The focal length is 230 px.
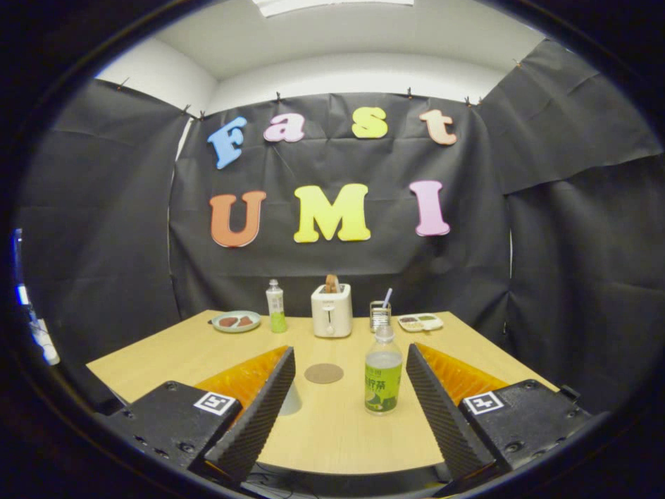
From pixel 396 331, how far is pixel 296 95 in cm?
159.2

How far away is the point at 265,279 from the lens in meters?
1.007

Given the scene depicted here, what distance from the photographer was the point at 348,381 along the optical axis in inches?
16.54

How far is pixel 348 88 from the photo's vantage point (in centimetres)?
110.6

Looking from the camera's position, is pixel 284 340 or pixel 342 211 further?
pixel 342 211

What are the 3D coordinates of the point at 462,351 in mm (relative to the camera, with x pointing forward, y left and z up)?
(491, -353, -324)

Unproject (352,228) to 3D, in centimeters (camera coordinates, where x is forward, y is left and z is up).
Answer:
(101.5, -8.9, 10.7)

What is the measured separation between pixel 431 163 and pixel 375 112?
0.488 m

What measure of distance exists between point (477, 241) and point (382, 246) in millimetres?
480

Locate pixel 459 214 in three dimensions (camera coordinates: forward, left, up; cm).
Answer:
(97.3, -61.5, 20.1)

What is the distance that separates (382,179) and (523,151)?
781mm

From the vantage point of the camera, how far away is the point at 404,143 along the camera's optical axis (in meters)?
1.042

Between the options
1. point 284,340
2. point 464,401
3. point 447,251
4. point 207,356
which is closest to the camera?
point 464,401

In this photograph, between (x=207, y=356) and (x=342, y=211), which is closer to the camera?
(x=207, y=356)

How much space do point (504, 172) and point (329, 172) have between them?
0.938 meters

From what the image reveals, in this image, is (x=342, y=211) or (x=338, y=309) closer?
(x=338, y=309)

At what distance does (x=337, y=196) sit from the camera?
104.0cm

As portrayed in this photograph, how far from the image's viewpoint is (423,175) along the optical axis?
1.012m

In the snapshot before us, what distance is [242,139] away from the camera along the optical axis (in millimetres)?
1085

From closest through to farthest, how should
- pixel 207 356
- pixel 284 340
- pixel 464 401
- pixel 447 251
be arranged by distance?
pixel 464 401
pixel 207 356
pixel 284 340
pixel 447 251

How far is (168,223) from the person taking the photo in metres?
1.018

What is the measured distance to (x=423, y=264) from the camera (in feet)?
3.171

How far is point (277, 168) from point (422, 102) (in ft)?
3.415
